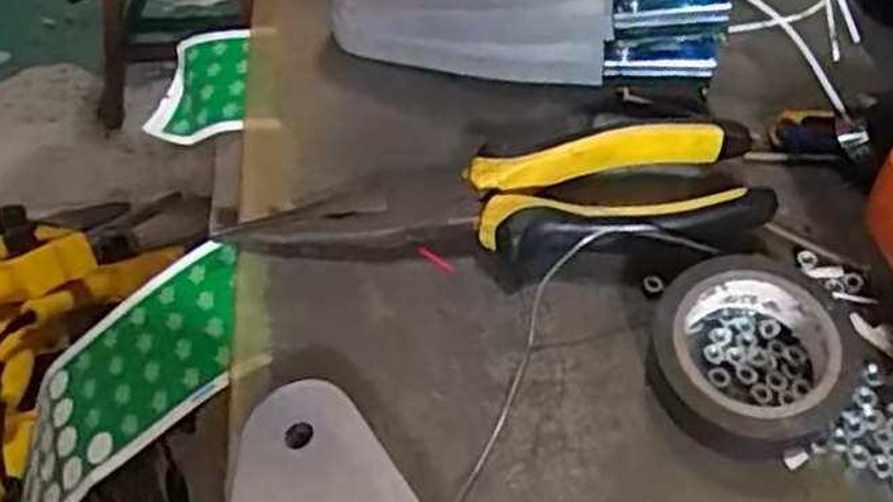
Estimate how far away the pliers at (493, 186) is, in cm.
33.7
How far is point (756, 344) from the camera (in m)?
0.284
